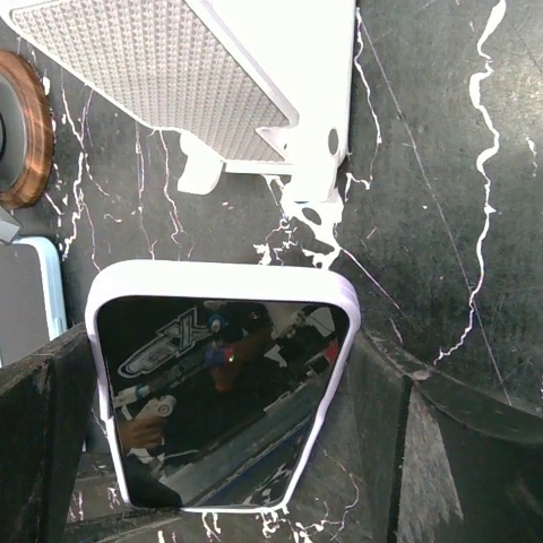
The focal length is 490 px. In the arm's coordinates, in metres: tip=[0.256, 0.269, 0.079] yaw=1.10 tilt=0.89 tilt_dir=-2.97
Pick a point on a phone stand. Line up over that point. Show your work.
Phone stand: at (183, 59)
Spot straight below the gripper: (223, 334)
Offset right in the image ≈ -0.005 m
Offset up in the image ≈ 0.077 m
Image right, in the arm's axes = (cos(yaw), sin(yaw)) = (cos(1.10), sin(1.10)) = (0.454, 0.891)
Image up, in the arm's axes = (-sin(yaw), cos(yaw)) = (-0.891, 0.454)
Move = offset right · image right + offset up · image up = -0.005 · (0.454, 0.891) + 0.077 · (-0.891, 0.454) = (-0.071, 0.031) m
New position = tip + move = (0.256, 0.269) + (-0.071, 0.031) = (0.185, 0.300) m
Distance to move = √((-0.071)² + 0.031²) = 0.077 m
Lined up to begin with (within 0.02 m)? 0.077 ≥ 0.02, so no
